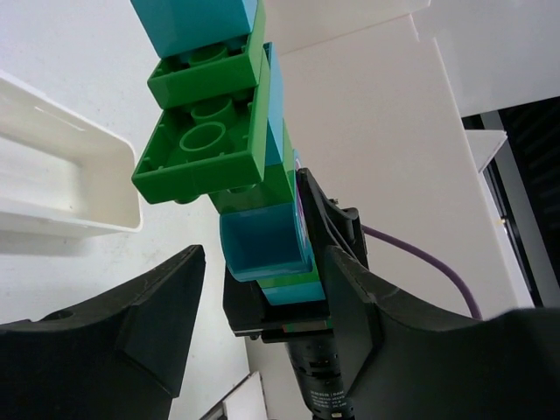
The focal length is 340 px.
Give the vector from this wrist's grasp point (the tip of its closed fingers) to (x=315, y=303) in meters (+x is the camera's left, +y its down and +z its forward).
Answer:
(-0.025, 0.033, 0.043)

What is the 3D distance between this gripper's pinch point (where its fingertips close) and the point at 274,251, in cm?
1.2

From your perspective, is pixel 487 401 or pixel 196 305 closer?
pixel 487 401

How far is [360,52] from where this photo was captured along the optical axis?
31.34 inches

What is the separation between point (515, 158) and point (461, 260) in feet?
11.54

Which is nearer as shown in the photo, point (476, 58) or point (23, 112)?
point (23, 112)

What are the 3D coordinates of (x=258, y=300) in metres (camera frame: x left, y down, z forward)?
(0.013, 0.047, 0.188)

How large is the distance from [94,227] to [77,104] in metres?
0.18

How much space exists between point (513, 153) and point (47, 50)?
4.08 meters

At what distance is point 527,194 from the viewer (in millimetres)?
3346

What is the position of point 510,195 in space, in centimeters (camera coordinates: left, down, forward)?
(-228.0, -19.3, 337.8)

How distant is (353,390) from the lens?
9.5 cm

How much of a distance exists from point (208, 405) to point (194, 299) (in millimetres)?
459

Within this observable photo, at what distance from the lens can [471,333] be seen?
0.04 metres

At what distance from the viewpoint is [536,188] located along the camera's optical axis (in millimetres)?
3271

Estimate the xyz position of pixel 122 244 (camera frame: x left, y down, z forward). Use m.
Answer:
(0.188, 0.035, 0.400)

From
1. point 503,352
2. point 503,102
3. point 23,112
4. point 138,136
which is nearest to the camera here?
point 503,352

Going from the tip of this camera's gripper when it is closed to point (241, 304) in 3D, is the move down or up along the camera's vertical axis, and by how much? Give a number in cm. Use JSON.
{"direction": "down", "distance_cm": 3.4}

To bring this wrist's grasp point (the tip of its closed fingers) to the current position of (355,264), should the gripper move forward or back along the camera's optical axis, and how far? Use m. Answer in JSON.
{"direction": "back", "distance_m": 0.032}

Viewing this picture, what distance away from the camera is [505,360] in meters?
0.04

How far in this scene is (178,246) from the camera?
524 mm

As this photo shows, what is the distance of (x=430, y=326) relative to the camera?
0.06 m

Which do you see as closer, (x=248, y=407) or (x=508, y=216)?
(x=248, y=407)

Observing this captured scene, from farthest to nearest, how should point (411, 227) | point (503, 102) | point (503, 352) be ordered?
point (503, 102) > point (411, 227) > point (503, 352)

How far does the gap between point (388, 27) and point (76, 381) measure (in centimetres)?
91.3

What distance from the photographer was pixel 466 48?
1000mm

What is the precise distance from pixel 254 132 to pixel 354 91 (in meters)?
0.77
